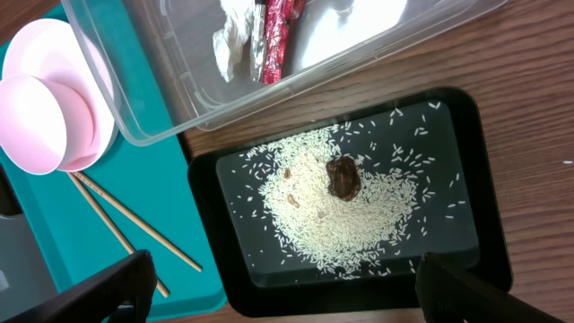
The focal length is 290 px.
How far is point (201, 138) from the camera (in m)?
0.34
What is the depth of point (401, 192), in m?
0.28
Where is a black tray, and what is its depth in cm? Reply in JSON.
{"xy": [272, 288], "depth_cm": 34.6}
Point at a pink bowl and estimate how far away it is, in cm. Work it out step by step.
Pixel: (47, 124)
Edges: (47, 81), (47, 173)
Span in the image = 173 − 81 = 92 px
Actual span ≈ 11.3 cm
Distance from the camera = focal length × actual span ÷ span in the image = 290 × 11.3 ÷ 92 = 35.6 cm
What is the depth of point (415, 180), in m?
0.28
